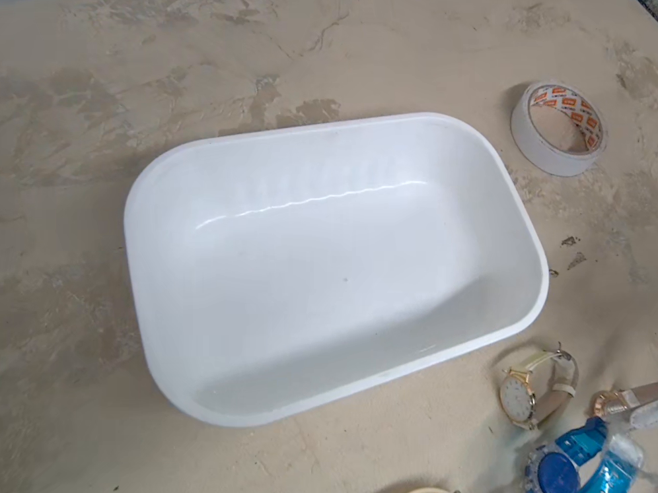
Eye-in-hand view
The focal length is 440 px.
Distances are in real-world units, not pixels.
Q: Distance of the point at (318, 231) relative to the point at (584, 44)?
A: About 38.8 cm.
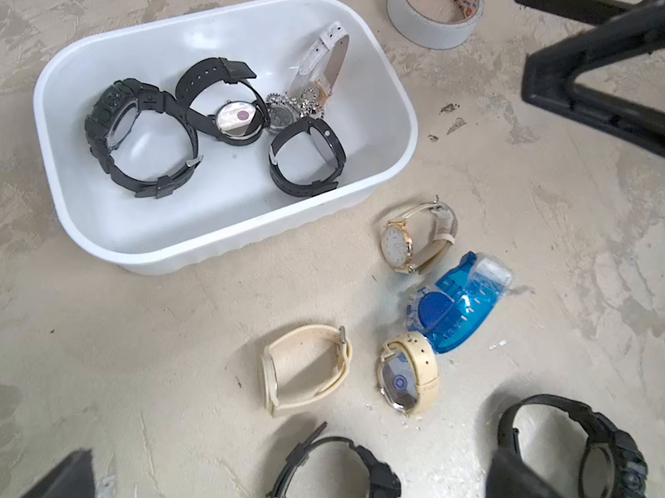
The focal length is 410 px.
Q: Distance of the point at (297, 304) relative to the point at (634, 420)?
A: About 25.6 cm.
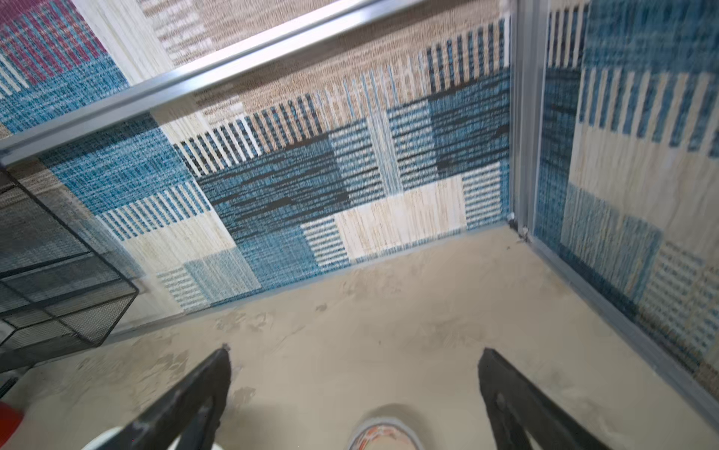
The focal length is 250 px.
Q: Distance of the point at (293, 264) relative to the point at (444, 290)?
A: About 31.8 cm.
